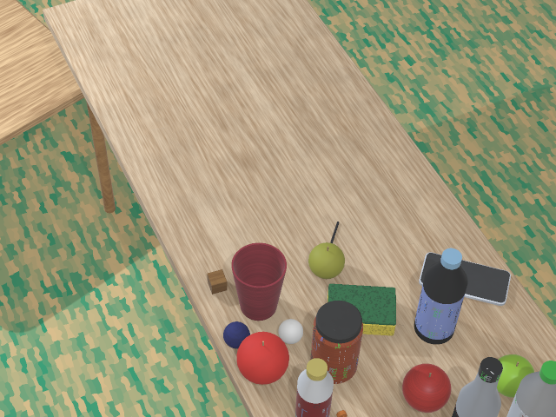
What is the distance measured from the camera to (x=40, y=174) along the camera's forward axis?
109.54 inches

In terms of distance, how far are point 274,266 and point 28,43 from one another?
40.52 inches

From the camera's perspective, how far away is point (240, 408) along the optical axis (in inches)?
93.12

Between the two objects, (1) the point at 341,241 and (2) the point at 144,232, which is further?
(2) the point at 144,232

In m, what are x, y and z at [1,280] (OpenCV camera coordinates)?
(-0.669, 0.173, 2.569)

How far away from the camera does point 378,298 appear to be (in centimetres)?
171.5

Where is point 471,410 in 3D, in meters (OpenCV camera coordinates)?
(0.267, 0.279, 1.468)

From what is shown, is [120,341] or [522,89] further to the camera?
[522,89]

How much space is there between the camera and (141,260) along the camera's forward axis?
261.5cm

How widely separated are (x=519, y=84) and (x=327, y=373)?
1.724 metres

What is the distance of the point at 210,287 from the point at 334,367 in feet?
0.875

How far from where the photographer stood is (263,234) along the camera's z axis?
1.839 metres

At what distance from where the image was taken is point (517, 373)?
5.274 feet

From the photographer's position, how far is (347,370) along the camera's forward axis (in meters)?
1.628

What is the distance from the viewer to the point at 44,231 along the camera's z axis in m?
2.664

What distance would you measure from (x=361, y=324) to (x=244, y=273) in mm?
239

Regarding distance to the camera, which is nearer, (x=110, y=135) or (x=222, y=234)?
(x=222, y=234)
